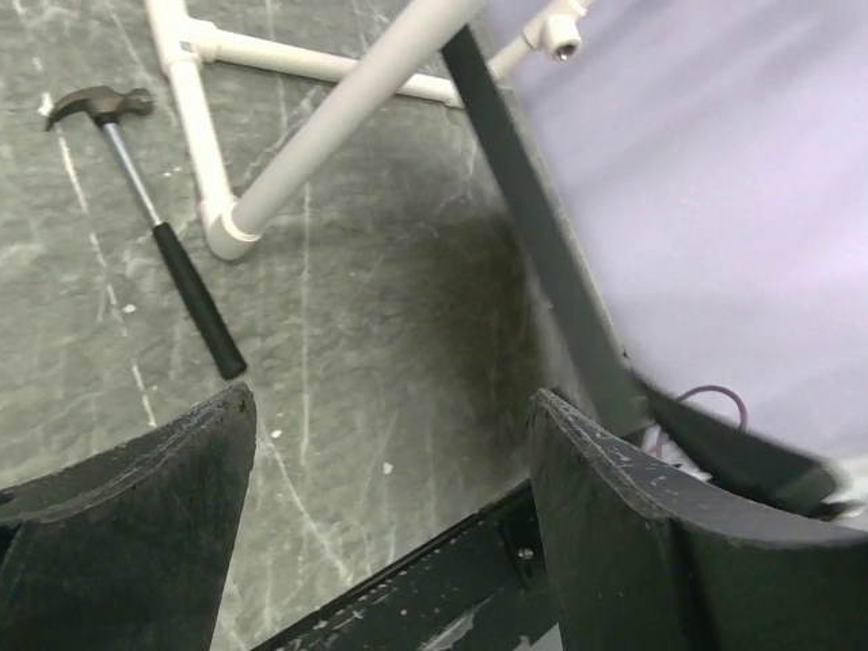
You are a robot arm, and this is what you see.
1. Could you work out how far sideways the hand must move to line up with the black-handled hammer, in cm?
23.8 cm left.
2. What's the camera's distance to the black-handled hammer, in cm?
43.6 cm.
